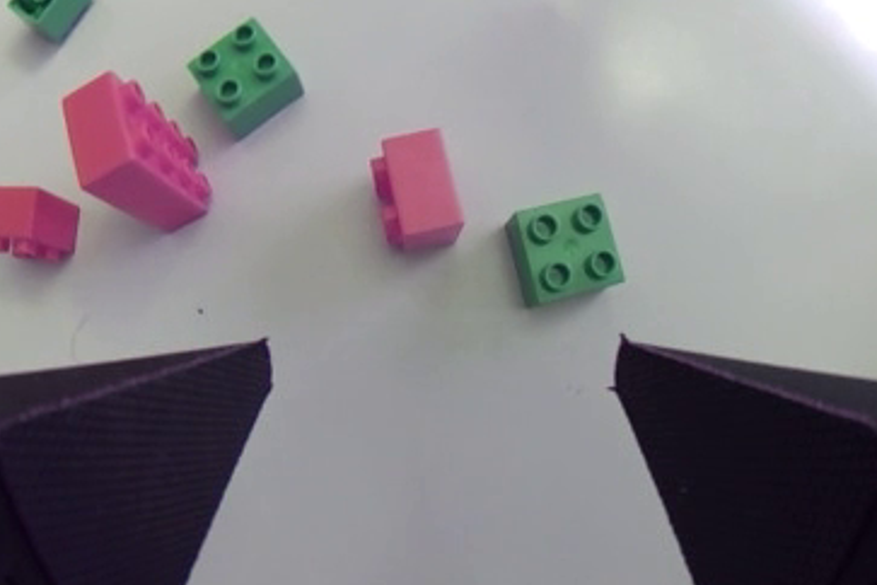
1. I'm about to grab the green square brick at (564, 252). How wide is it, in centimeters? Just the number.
3.3
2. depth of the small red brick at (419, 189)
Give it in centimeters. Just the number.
16.4
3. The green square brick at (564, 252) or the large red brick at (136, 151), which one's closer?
large red brick
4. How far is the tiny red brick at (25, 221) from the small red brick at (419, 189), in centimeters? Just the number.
14.1
